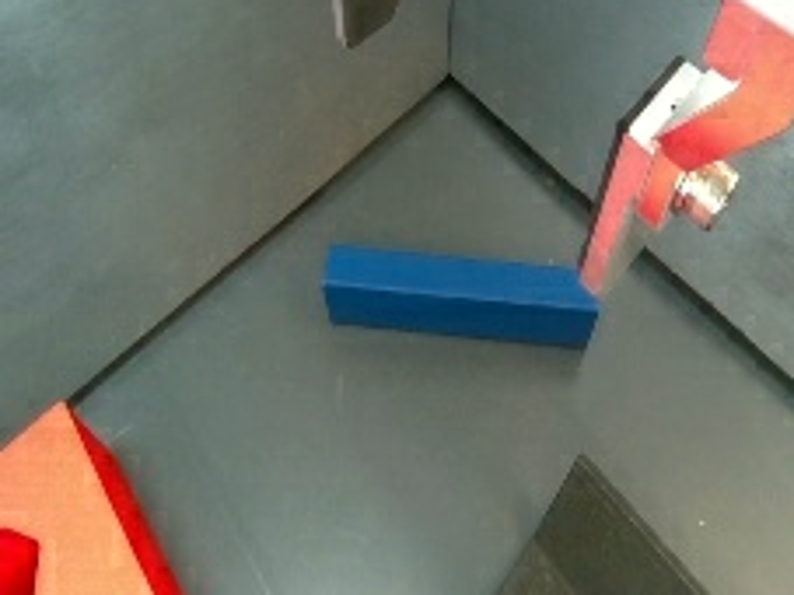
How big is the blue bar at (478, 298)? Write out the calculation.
True size ≈ 14.6 cm
Edges: (323, 282), (594, 310)
Size in the image = √((594 - 323)² + (310 - 282)²) = 272 px
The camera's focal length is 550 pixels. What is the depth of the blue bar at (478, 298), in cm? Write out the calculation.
Depth = focal length × true size / size in the image = 550 × 14.6 / 272 = 29.5 cm
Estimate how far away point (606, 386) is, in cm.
30.5
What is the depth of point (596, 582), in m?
0.24
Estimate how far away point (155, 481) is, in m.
0.28
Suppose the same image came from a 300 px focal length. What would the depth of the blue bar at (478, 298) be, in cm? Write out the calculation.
Depth = focal length × true size / size in the image = 300 × 14.6 / 272 = 16.1 cm
